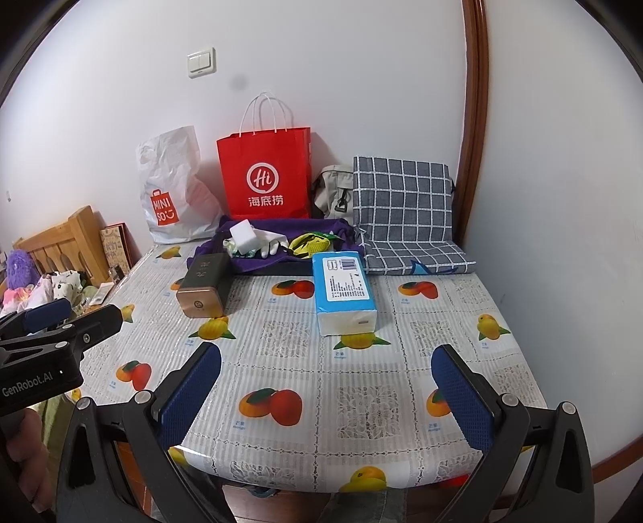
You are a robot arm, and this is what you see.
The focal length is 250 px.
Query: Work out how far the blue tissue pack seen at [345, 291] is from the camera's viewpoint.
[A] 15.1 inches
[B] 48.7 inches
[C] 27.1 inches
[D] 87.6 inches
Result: [A]
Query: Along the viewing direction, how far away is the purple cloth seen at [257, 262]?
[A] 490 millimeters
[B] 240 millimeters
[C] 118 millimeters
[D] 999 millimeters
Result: [A]
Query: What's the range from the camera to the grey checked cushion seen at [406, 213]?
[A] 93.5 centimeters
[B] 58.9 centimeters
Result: [B]
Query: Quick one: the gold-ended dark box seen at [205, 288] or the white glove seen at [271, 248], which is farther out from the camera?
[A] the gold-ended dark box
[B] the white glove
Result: [B]
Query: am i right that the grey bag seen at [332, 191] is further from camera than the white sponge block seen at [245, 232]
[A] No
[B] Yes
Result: [B]
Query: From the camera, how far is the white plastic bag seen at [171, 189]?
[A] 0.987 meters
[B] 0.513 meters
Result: [B]
